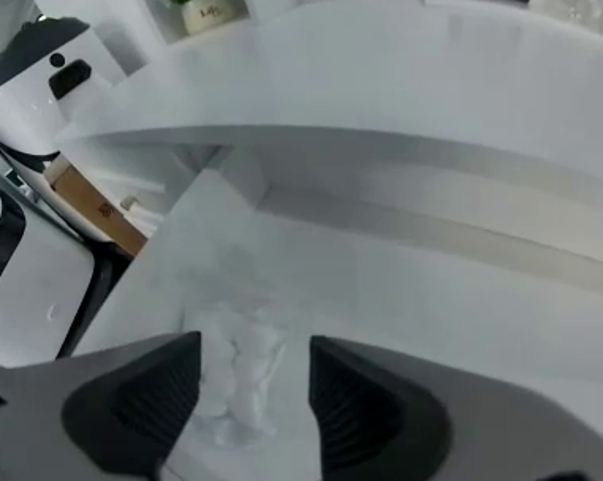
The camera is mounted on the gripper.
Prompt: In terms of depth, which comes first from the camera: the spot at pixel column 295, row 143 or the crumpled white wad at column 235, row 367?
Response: spot at pixel column 295, row 143

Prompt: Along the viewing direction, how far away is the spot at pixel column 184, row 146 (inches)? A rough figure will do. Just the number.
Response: 7

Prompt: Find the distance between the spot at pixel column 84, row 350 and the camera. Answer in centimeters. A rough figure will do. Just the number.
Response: 11

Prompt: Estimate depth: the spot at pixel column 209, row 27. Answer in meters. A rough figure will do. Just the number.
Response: 0.38

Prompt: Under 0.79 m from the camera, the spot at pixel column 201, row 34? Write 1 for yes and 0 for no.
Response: 1

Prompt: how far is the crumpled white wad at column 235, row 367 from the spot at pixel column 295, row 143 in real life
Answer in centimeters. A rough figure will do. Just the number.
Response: 16

